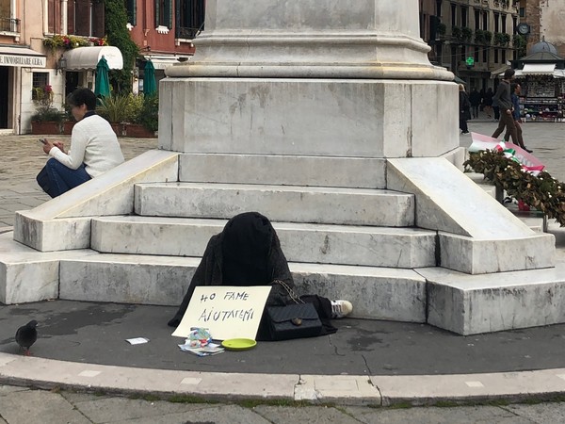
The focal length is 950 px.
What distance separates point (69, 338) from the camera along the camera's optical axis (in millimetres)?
5070

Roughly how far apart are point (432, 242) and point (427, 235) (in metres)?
0.06

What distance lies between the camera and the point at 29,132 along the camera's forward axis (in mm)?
30469

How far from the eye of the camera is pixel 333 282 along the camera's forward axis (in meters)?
5.55

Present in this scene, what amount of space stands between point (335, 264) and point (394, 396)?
1.78 metres

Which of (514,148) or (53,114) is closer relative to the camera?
(514,148)

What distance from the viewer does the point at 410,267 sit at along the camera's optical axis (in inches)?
226

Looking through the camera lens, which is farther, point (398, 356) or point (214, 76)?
point (214, 76)

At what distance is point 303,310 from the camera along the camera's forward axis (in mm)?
5160

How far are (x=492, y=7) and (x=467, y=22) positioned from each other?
536cm

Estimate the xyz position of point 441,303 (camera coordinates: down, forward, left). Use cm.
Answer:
(51, 530, -88)

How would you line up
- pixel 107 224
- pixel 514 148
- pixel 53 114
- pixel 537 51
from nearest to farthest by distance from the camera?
pixel 107 224, pixel 514 148, pixel 53 114, pixel 537 51

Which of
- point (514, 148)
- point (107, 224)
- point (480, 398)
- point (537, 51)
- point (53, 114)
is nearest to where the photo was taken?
point (480, 398)

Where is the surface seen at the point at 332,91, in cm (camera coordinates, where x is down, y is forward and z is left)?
(-84, 662, -35)

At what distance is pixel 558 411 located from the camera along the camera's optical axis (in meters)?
4.05

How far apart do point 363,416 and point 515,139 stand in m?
15.1

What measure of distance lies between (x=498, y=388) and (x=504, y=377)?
0.18m

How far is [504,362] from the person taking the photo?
4.69 meters

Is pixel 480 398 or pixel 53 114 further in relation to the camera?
pixel 53 114

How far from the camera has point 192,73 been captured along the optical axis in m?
6.97

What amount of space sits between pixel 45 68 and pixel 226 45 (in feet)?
86.7

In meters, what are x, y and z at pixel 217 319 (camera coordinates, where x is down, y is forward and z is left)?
(0.58, 5.14, 0.35)

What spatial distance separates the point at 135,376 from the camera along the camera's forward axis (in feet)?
14.3
